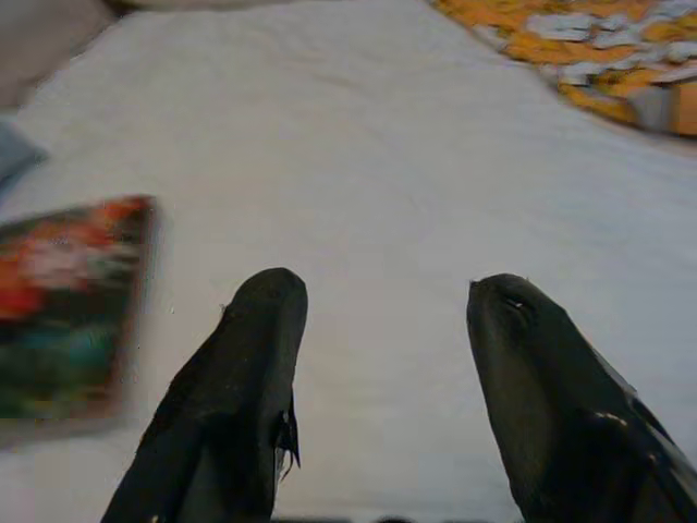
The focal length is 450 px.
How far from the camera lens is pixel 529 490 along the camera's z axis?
0.071 m

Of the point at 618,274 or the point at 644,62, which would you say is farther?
the point at 644,62

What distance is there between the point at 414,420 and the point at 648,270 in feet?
0.750

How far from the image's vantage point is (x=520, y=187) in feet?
1.396

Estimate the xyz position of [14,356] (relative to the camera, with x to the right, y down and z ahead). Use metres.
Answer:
(-0.217, 0.059, 0.282)

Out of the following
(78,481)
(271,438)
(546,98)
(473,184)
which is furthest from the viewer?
(546,98)

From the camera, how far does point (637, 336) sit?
30.3cm

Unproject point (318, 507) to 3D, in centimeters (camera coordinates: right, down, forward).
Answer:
(-1.9, 13.7, 24.7)

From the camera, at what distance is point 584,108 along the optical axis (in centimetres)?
54.4

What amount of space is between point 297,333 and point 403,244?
0.282 metres

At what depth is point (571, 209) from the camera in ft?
1.313

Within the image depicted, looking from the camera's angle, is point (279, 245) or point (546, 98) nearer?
point (279, 245)

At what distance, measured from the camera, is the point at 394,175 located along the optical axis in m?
0.444

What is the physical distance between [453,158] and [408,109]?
127mm

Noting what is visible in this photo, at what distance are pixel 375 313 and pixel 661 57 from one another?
64.3 centimetres

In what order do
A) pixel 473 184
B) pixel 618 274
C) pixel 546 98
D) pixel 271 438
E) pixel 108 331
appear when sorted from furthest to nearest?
pixel 546 98
pixel 473 184
pixel 618 274
pixel 108 331
pixel 271 438

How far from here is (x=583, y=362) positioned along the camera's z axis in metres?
0.066

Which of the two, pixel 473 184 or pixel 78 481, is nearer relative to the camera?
pixel 78 481

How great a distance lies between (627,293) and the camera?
32.8cm

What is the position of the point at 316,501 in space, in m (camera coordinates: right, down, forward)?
(-0.020, 0.134, 0.248)

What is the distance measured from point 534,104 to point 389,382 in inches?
17.86

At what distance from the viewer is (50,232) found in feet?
1.199

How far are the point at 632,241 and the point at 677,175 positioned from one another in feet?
0.438
